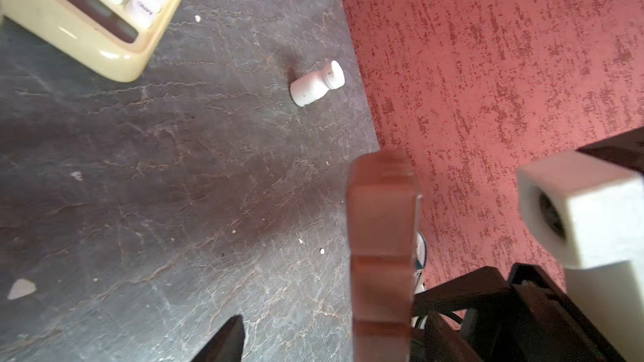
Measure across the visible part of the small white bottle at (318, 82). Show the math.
Physical span ≈ 7.8 cm
Edges: (292, 97), (342, 70)
Span in pixels = √((342 − 292)² + (97 − 70)²) = 57 px
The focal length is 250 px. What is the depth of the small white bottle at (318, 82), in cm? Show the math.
Depth = focal length × physical span / span in pixels = 250 × 7.8 / 57 = 34.2 cm
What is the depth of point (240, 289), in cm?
22.8
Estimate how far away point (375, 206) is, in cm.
7.6
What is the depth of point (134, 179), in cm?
17.8
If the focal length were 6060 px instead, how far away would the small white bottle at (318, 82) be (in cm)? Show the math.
Depth = focal length × physical span / span in pixels = 6060 × 7.8 / 57 = 829.3 cm
